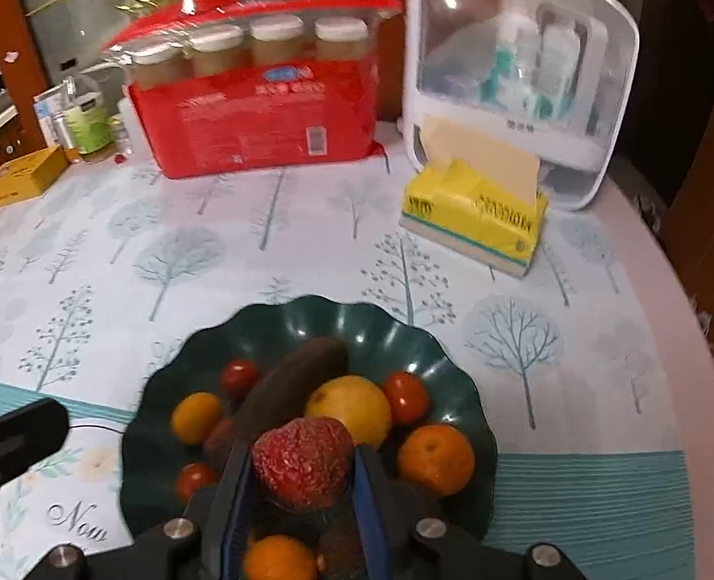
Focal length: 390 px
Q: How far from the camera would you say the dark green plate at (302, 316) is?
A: ~11.4 in
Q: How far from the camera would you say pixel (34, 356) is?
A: ~10.9 in
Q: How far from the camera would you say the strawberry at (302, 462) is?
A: ~3.8 in
